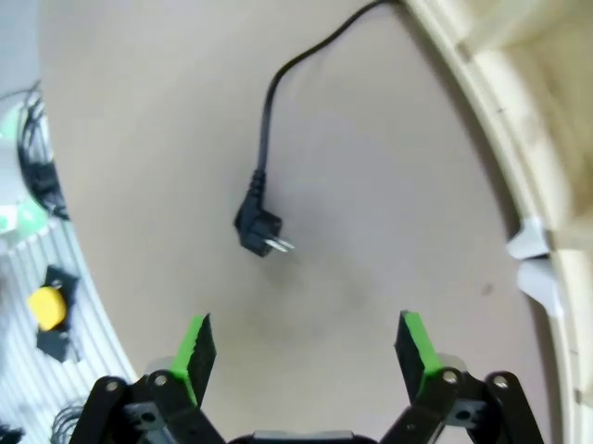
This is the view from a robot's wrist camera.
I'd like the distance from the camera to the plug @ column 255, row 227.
0.266 meters
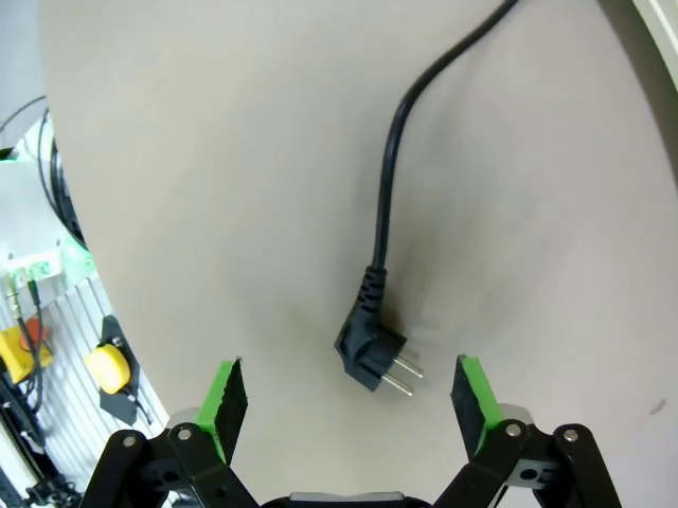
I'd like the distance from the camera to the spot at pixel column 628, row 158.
0.182 meters
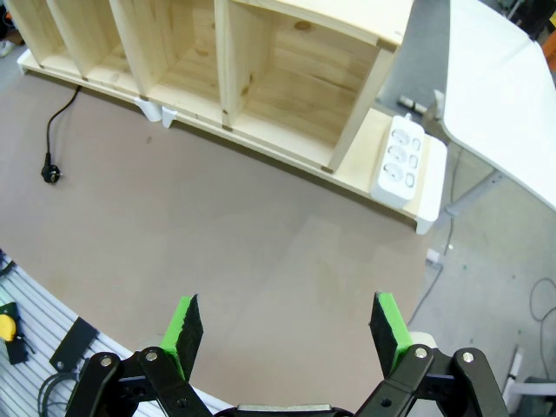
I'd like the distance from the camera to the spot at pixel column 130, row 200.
0.535 meters
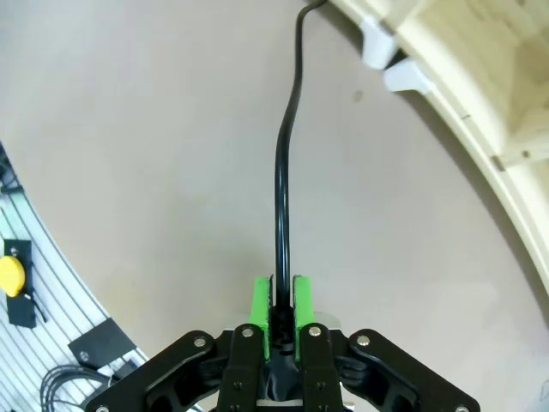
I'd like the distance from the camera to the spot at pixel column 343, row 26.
0.328 meters
